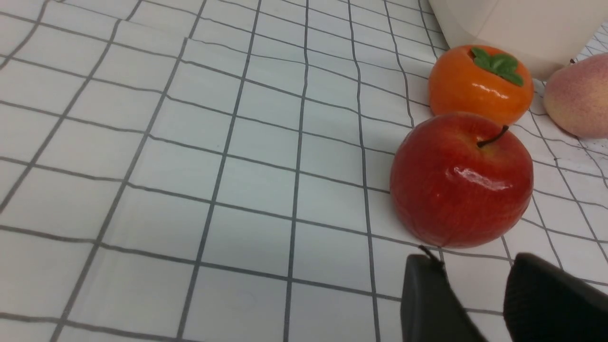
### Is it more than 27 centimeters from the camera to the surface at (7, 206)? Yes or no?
no

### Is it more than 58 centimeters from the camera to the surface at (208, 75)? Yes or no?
no

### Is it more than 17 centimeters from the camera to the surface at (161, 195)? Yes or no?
yes

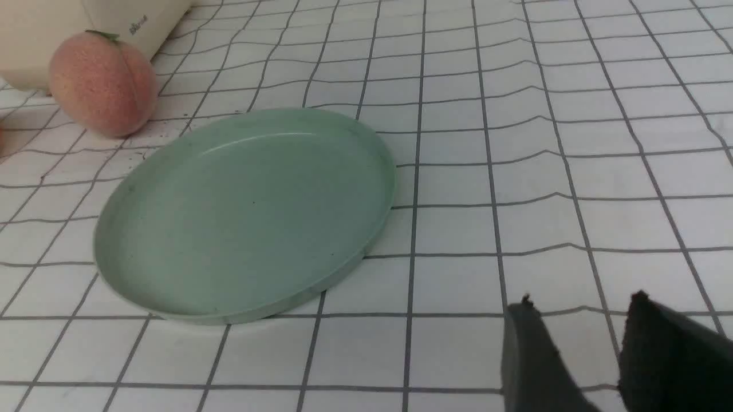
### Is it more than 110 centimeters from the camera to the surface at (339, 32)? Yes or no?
no

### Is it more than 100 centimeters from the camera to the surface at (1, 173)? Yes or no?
no

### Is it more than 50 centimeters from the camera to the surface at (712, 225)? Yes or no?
no

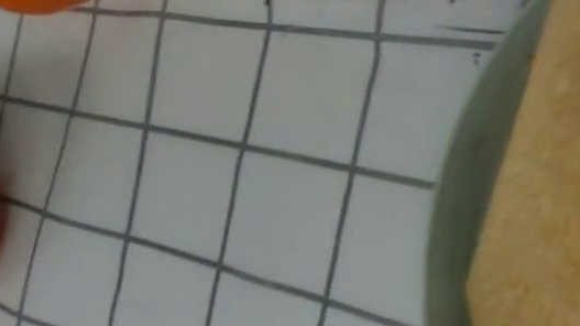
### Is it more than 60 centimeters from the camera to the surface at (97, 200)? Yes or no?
no

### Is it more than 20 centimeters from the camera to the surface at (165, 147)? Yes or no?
yes

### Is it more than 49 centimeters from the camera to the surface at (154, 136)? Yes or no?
no

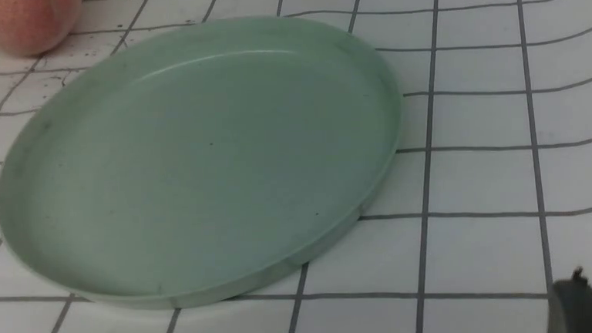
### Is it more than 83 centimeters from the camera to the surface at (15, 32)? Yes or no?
no

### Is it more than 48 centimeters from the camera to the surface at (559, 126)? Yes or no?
no

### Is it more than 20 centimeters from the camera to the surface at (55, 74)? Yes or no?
yes

